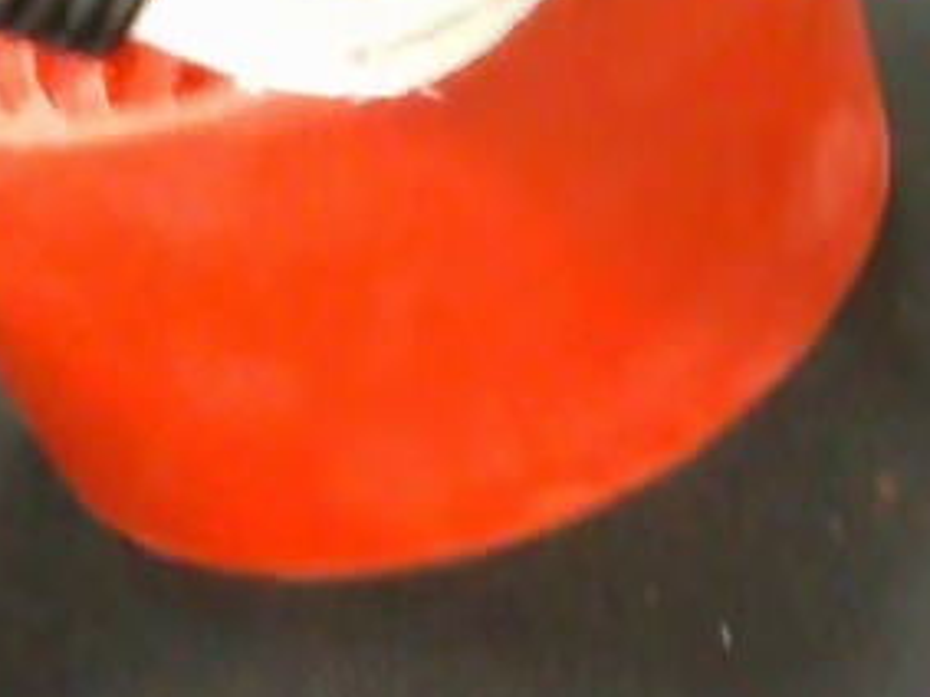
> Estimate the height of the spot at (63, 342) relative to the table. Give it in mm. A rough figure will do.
28
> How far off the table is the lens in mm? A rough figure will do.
124
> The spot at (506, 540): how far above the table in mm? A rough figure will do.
0
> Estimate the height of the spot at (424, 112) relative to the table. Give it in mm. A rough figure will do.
44
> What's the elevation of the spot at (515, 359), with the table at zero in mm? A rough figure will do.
19
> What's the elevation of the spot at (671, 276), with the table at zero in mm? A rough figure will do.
18
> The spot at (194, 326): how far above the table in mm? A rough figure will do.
30
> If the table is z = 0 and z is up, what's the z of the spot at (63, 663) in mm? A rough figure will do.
0
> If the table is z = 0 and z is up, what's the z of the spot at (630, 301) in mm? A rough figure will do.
18
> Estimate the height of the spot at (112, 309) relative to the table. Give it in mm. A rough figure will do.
32
